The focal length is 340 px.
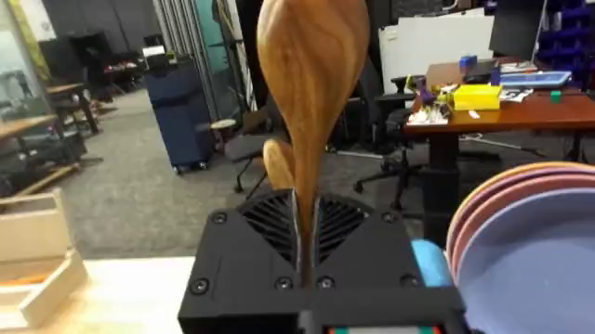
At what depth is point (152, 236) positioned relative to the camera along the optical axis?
225.6cm

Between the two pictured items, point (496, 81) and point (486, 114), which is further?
point (496, 81)

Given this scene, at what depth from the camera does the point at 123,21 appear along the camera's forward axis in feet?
16.692

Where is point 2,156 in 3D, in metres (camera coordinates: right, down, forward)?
(-2.964, -0.058, 3.363)

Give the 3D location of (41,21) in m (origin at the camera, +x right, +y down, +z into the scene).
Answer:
(-3.451, -1.869, 4.502)

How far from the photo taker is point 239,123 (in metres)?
3.878

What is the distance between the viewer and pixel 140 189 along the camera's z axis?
9.922 feet

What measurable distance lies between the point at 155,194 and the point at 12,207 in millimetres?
2420

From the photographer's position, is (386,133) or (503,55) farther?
(503,55)

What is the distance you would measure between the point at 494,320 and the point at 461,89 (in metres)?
1.358

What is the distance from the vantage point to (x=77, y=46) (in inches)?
191.77

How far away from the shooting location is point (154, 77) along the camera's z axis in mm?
2965

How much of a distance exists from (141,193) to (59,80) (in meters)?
2.895

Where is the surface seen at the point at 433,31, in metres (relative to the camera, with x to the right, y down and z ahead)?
(1.158, -1.154, 2.980)

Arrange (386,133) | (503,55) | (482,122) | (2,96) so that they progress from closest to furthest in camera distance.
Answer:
1. (482,122)
2. (386,133)
3. (503,55)
4. (2,96)

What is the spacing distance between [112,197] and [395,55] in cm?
287.3

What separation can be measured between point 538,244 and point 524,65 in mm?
2141

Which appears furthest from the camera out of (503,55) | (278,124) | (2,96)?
(2,96)

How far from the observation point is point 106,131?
5.463 meters

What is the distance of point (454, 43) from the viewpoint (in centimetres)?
293.9

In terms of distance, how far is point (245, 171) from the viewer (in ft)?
10.067

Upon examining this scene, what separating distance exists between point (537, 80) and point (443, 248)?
89.0 cm

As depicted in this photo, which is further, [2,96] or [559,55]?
[2,96]
